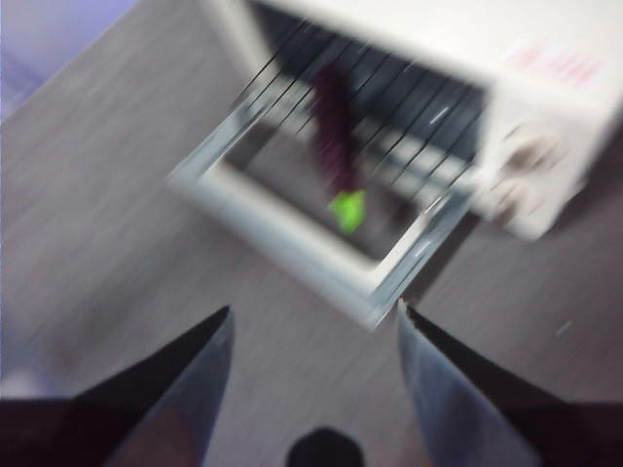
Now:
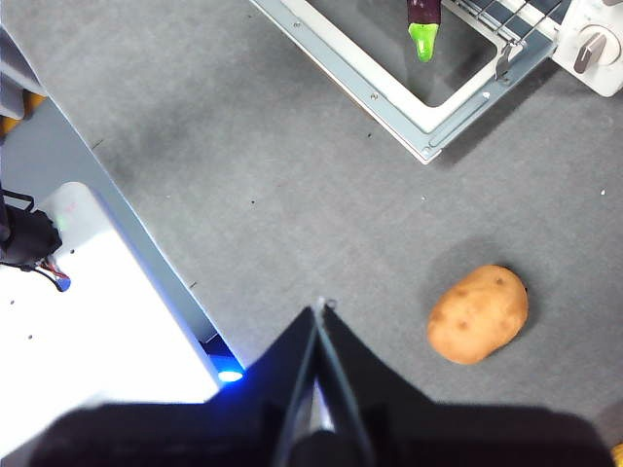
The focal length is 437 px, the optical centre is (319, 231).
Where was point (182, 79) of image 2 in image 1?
[119, 260]
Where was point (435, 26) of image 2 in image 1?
[358, 198]
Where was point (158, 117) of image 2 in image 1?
[94, 303]
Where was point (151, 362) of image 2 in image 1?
out of view
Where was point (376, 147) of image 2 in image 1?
[323, 309]
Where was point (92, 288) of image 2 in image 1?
out of view
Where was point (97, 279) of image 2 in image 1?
out of view
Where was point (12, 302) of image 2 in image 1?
out of view
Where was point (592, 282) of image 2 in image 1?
hidden
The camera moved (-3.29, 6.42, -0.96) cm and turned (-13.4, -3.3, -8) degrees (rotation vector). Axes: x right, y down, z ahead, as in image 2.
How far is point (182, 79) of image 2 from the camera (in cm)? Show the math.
In image 1: (119, 260)
Lens distortion: small
Without the rotation = (119, 260) rotated by (13.4, 3.3, 8) degrees = (150, 131)
Parallax in y = 131 - 79 = 52 px
Pixels from centre = 131 - 231 = -100 px
Depth = (focal length · move down - pixels from centre · move ahead) / parallax = (437 · 6.42 - (-100) · (-0.96)) / 52 = (2805.54 - 96) / 52 = 2709.54 / 52 = 52.1 cm
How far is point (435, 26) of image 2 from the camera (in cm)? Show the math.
In image 1: (358, 198)
Lens distortion: small
Without the rotation = (358, 198) rotated by (13.4, 3.3, 8) degrees = (398, 99)
Parallax in y = 99 - 26 = 73 px
Pixels from centre = 99 - 231 = -132 px
Depth = (focal length · move down - pixels from centre · move ahead) / parallax = (437 · 6.42 - (-132) · (-0.96)) / 73 = (2805.54 - 126.72) / 73 = 2678.82 / 73 = 36.7 cm
